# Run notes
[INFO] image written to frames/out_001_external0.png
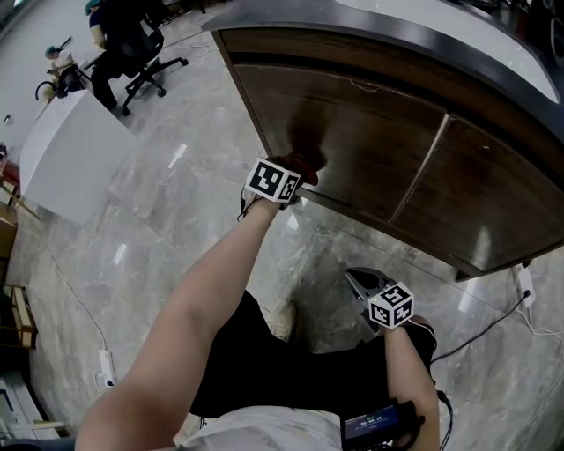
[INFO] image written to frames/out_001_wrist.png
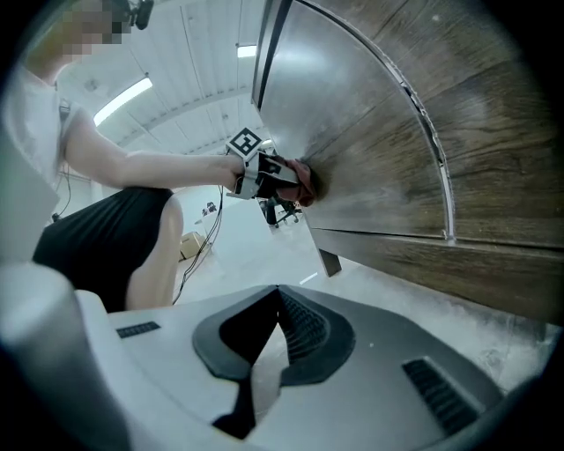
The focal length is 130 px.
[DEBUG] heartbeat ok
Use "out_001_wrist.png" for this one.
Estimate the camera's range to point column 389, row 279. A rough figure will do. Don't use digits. Three hundred seven millimetres.
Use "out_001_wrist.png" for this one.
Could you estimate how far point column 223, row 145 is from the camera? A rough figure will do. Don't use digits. Three thousand six hundred sixty-nine millimetres.
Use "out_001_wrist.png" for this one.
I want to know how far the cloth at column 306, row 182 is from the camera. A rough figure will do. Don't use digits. Two hundred ninety-three millimetres.
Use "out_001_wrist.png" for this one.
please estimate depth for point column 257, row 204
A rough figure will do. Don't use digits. One thousand six hundred thirty millimetres.
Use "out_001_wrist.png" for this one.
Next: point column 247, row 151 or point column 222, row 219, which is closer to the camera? Point column 247, row 151.
